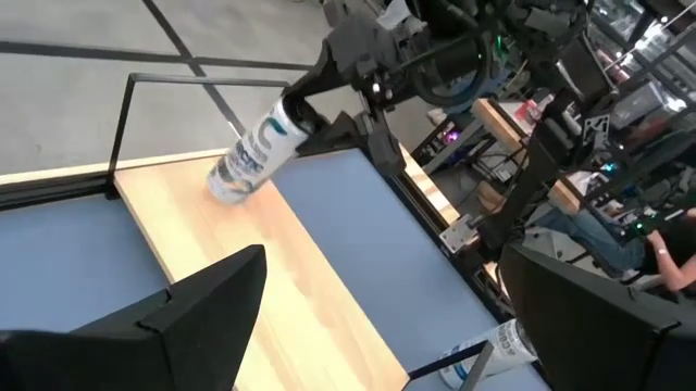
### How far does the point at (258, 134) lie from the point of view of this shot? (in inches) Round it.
~15 in

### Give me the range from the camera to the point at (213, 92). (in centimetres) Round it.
~208 cm

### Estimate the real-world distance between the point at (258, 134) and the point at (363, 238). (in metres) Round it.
~0.35 m

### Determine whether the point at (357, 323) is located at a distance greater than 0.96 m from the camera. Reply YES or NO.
NO

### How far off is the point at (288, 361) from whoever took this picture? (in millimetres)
~401 mm

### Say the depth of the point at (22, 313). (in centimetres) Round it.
~33 cm

